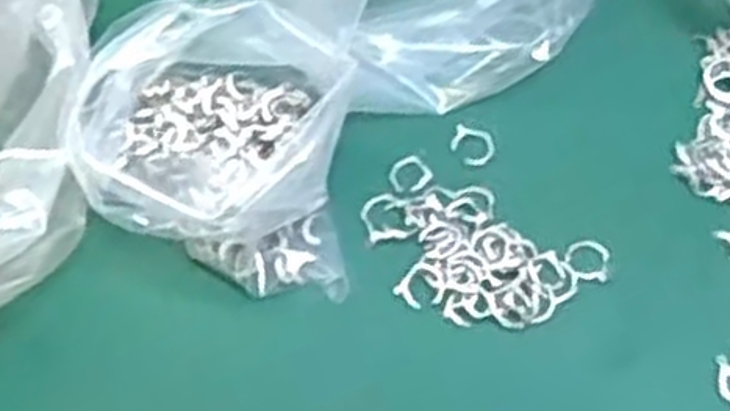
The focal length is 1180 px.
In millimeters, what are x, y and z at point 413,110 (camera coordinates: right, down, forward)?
(21, -41, 507)

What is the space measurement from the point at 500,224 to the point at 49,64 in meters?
0.188

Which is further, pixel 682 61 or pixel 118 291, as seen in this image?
pixel 682 61

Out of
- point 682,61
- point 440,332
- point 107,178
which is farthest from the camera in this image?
point 682,61

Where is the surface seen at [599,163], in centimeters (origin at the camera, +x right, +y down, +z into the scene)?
(9.8, -1.8, 49.7)

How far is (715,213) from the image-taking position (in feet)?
1.596

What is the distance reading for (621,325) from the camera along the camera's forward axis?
0.458 meters

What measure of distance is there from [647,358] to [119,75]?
0.738 feet

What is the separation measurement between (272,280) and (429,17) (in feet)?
0.482

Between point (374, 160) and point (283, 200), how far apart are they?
0.084 metres

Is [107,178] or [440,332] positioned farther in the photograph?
[440,332]

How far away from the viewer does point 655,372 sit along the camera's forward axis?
1.468ft

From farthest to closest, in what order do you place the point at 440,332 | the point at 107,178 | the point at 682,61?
1. the point at 682,61
2. the point at 440,332
3. the point at 107,178

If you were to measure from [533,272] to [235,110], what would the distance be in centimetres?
13.3

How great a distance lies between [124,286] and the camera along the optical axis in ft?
1.506

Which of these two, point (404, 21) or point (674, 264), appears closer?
point (674, 264)

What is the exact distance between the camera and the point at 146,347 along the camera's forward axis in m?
0.465

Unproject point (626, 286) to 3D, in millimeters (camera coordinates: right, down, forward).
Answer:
(102, 32, 466)

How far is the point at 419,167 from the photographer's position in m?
0.492

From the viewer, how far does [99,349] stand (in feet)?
1.516

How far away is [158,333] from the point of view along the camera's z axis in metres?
0.465

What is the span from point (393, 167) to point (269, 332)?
8.6 centimetres

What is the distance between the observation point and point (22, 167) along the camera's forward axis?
45.3 centimetres
